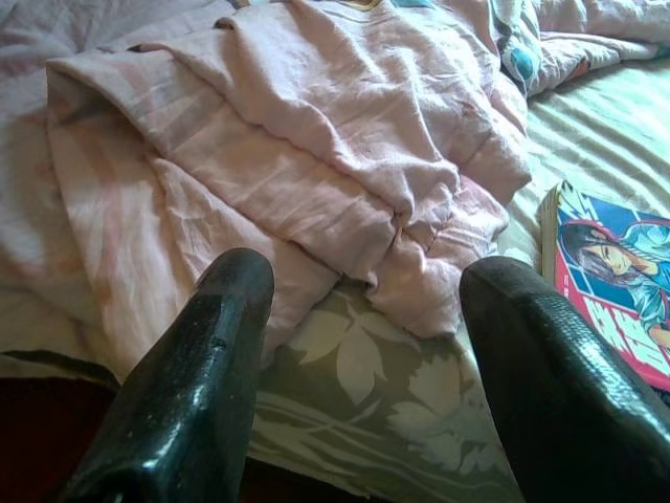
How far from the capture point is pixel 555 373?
0.061 m

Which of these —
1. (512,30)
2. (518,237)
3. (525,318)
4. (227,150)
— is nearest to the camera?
(525,318)

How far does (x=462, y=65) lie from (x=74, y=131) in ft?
0.907

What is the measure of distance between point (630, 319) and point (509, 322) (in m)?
0.248

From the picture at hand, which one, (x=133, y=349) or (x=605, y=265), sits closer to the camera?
(x=133, y=349)

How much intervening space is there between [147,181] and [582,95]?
44.0cm

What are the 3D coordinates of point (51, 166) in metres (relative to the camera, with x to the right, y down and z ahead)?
(-0.165, -0.051, 0.247)

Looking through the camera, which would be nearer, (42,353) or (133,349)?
(133,349)

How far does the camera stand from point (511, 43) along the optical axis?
38.3 centimetres

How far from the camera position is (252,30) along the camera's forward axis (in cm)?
28.6

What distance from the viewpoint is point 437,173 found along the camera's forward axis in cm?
26.2

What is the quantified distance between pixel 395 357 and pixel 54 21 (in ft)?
1.112

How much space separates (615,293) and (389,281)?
0.155m

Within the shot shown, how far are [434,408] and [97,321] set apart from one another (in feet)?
0.686

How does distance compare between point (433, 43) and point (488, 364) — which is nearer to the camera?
point (488, 364)

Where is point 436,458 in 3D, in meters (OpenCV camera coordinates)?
(0.069, 0.136, 0.277)

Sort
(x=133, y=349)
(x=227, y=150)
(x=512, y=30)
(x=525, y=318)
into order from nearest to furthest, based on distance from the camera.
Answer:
1. (x=525, y=318)
2. (x=133, y=349)
3. (x=227, y=150)
4. (x=512, y=30)

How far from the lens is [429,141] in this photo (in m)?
0.270

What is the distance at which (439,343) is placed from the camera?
256 mm

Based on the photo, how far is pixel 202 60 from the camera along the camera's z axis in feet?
0.863

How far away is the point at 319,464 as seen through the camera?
1.125 feet

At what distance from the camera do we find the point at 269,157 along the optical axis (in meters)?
0.256

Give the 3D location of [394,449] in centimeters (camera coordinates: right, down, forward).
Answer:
(4.3, 13.5, 28.8)
